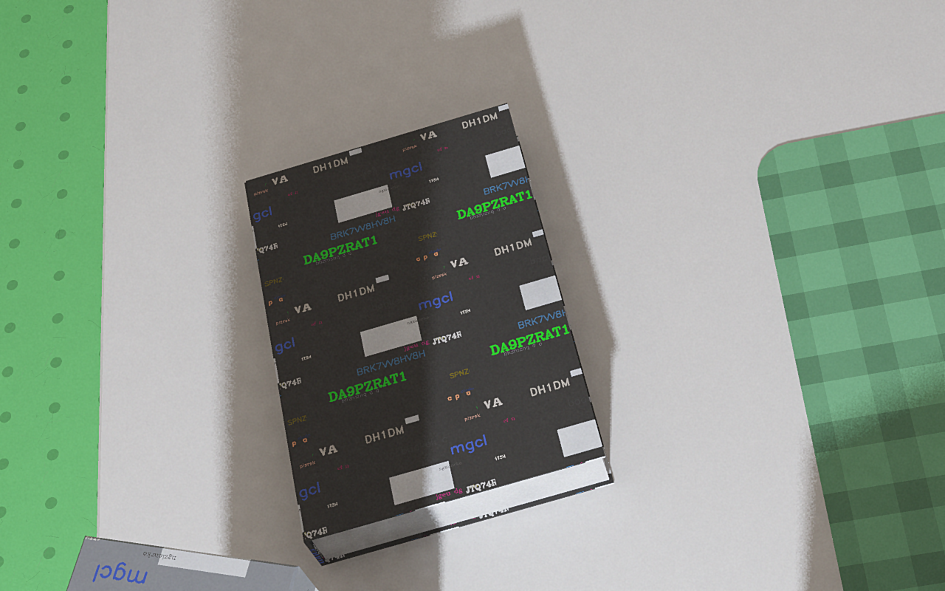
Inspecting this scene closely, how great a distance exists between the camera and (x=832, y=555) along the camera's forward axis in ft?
2.26

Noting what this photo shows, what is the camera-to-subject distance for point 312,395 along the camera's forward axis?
0.74 m

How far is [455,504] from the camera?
0.71m

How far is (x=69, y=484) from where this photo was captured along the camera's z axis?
5.453 feet

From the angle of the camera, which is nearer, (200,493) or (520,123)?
(200,493)

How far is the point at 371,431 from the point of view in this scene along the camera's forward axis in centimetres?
72.8

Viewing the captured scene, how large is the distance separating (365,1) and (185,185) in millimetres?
133

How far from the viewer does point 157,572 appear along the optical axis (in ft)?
1.74

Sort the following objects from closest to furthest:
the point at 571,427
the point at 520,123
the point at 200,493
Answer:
the point at 571,427 → the point at 200,493 → the point at 520,123

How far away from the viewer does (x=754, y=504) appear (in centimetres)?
70.6

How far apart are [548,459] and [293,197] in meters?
0.18

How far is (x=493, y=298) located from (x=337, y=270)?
0.07m

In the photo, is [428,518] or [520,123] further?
[520,123]

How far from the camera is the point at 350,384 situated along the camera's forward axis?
74.2 cm

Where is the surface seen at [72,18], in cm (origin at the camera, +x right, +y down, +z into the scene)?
(-45.3, -31.3, 197.0)

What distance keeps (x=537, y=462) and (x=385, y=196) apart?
0.15 m

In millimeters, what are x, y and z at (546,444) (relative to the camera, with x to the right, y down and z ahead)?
(30, 61, 708)

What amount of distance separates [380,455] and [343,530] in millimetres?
35

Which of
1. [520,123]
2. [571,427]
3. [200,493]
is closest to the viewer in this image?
[571,427]

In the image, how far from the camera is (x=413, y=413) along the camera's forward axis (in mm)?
729

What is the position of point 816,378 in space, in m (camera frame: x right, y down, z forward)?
(0.144, 0.035, 0.727)

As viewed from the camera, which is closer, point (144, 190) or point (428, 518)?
point (428, 518)
